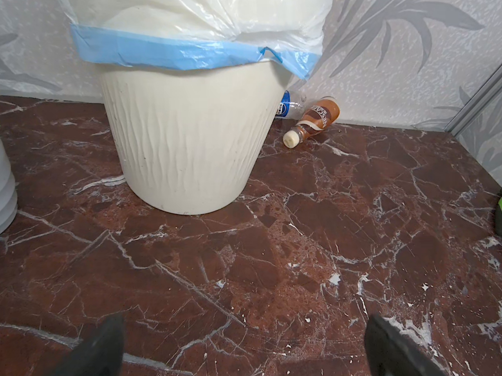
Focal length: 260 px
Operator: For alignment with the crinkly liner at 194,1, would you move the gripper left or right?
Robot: Left.
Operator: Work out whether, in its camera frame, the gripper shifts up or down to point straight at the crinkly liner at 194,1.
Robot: Up.
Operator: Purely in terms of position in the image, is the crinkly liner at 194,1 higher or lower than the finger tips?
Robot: Higher.
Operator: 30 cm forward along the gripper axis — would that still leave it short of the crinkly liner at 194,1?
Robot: No.
